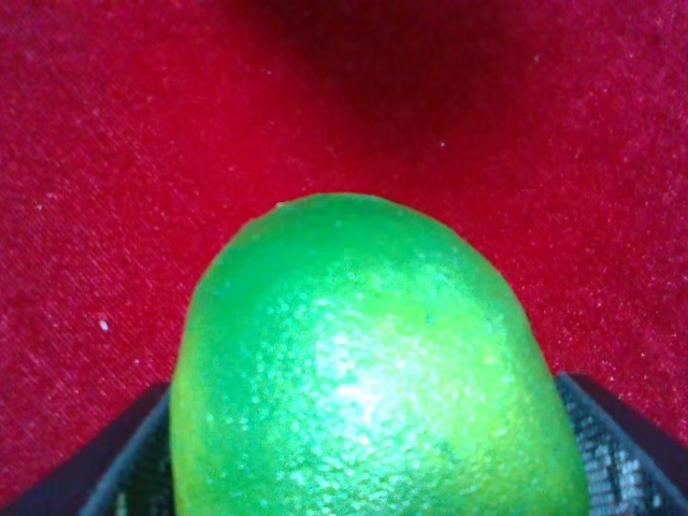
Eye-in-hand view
Question: distance from camera to the point at column 115, row 68?
Answer: 14.1 centimetres

Question: Give the depth of the point at column 190, row 446 relative to the camera.
Answer: 8.5 centimetres

Question: How much farther than the point at column 231, row 418 is the point at column 100, row 143 from the camera?
Answer: 5.6 centimetres

Question: Of the point at column 615, row 45 and the point at column 492, row 340, which has the smaller depth?
Answer: The point at column 492, row 340

Question: Is the point at column 499, row 364 at less than 5 centimetres from the camera? Reply YES or NO.
Answer: NO

Question: Tell me how far it is between the point at column 492, row 340 and the point at column 615, row 45.
Answer: 10.4 centimetres

